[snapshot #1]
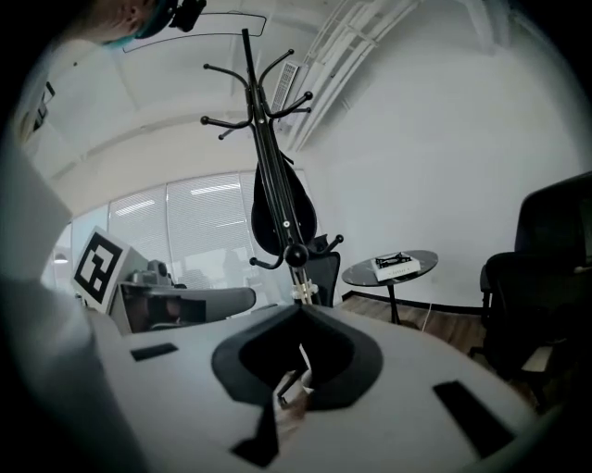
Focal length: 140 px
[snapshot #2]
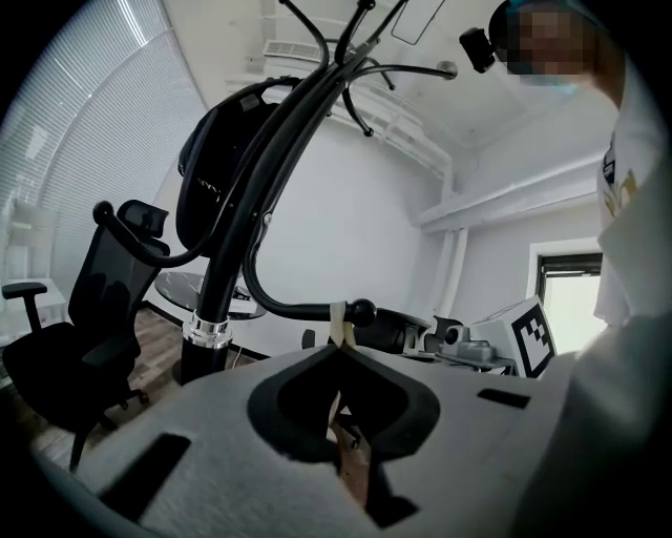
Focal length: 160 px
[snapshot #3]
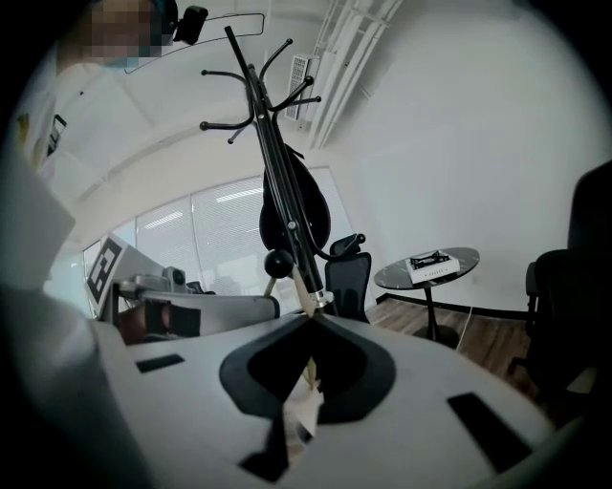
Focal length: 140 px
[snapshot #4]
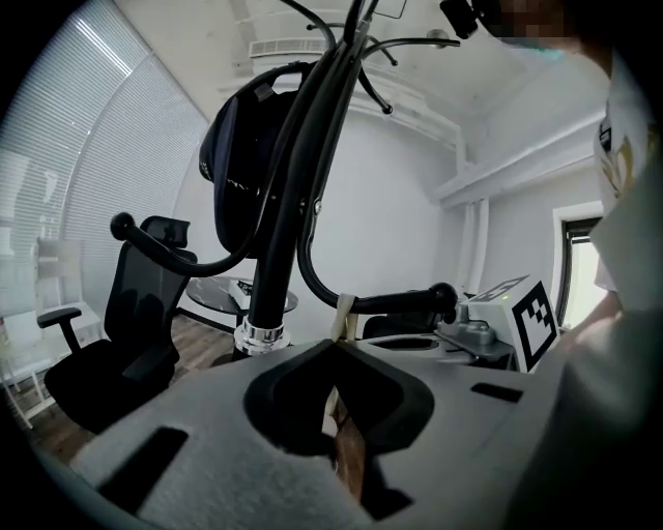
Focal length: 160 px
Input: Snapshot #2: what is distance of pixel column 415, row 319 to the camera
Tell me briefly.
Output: 56 centimetres.
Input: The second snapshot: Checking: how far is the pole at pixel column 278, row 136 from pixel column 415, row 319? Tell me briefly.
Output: Just about 66 centimetres.
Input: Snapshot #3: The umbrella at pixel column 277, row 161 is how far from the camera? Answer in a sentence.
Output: The depth is 23 centimetres.
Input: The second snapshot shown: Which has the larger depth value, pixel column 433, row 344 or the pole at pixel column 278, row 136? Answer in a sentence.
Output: Pixel column 433, row 344 is farther.
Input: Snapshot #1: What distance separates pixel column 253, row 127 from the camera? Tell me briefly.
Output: 28 centimetres, roughly.
